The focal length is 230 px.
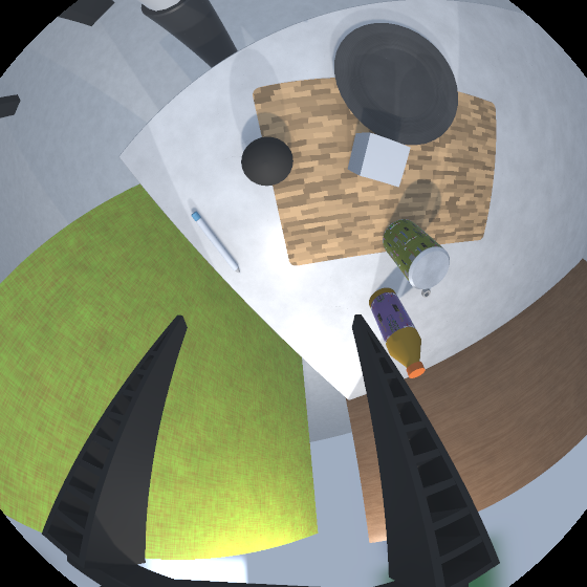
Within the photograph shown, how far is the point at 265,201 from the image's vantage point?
0.322 meters

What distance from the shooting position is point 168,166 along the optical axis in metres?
0.269

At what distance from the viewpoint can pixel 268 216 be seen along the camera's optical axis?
1.108 feet

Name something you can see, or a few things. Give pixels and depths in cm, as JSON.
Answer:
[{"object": "ball", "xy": [266, 160], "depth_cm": 22.7}, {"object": "bottle", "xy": [397, 330], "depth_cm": 35.6}, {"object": "can", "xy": [416, 254], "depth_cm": 27.4}, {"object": "plate", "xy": [396, 83], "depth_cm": 19.9}, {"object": "cube", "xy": [378, 158], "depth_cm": 23.4}, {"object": "marker", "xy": [215, 241], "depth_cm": 34.6}]

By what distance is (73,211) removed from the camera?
3.199 feet

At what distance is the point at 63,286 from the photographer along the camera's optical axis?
0.808 ft

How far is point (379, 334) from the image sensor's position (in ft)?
1.756

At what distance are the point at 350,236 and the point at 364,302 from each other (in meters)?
0.159

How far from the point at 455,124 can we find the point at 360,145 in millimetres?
199

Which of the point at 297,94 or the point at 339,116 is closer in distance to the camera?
the point at 297,94

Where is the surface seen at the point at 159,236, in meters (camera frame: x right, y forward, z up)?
(-0.372, 0.542, 0.159)

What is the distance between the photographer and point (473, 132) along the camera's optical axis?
9.15 inches

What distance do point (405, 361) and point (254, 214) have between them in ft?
1.113

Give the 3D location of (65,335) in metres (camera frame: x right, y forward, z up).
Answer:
(-0.364, 0.226, -0.068)

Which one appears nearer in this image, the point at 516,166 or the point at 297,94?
the point at 297,94

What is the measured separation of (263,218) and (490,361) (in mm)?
830

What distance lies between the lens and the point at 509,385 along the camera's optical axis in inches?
17.69

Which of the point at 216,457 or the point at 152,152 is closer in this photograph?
the point at 152,152
